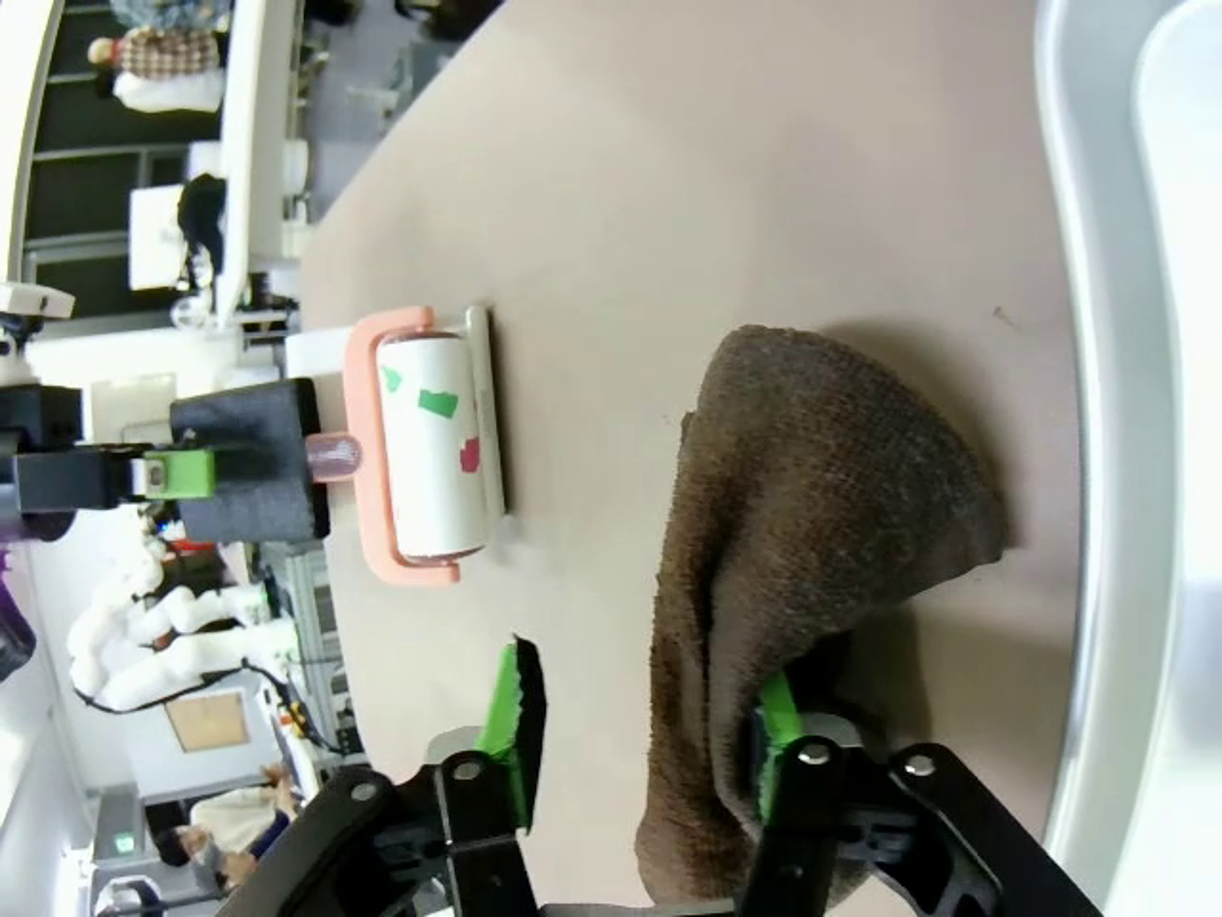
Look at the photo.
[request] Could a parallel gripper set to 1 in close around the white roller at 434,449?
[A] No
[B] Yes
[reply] A
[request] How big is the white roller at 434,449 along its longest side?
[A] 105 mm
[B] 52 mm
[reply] A
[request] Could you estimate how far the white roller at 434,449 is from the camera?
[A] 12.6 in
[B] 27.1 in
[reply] A
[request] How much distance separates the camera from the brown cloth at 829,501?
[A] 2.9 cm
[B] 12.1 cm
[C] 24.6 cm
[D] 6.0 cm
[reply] B
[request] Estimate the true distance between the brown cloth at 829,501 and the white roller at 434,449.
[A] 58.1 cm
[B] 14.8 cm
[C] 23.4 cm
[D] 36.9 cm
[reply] C
